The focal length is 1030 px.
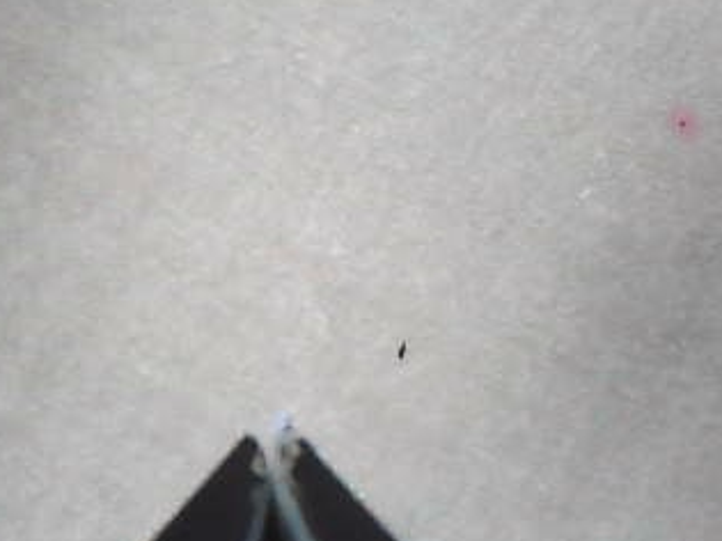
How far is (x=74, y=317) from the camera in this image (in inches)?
13.69

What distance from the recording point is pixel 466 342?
0.363 meters

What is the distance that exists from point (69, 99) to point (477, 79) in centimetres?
14.8

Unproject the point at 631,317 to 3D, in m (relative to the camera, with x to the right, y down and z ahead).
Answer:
(0.094, 0.016, 0.371)

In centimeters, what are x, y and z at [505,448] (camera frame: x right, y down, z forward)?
(4.9, 6.0, 35.7)

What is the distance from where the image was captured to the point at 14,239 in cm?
35.0

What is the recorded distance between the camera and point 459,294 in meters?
0.366

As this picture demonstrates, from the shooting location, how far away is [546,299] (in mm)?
369

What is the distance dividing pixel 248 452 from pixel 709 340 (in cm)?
28.5

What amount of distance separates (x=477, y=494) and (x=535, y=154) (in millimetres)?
122

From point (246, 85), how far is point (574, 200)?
0.125m

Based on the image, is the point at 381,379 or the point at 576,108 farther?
the point at 576,108

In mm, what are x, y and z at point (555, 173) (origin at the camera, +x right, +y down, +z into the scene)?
(70, -35, 378)

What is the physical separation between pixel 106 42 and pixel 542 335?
18.7 centimetres

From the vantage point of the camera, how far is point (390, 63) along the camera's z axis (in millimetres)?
379

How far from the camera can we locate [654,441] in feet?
1.191

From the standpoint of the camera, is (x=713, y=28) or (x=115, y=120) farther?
(x=713, y=28)

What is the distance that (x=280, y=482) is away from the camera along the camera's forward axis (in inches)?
4.43

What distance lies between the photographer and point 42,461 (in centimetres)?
33.7

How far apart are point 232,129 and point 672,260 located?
163 millimetres

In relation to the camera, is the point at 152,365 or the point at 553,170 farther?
the point at 553,170
